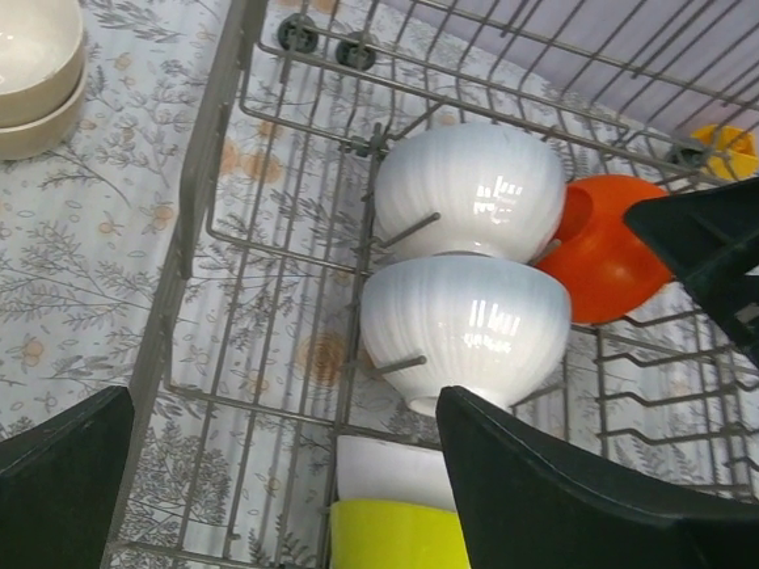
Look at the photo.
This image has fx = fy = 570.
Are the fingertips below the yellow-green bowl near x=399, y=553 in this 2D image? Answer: No.
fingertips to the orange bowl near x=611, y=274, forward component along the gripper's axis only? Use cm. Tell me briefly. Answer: 17.7 centimeters along the approach axis.
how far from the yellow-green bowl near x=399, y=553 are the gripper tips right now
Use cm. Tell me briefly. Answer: Roughly 13.3 centimeters.
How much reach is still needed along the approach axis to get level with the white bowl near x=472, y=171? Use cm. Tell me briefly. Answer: 18.6 centimeters forward.
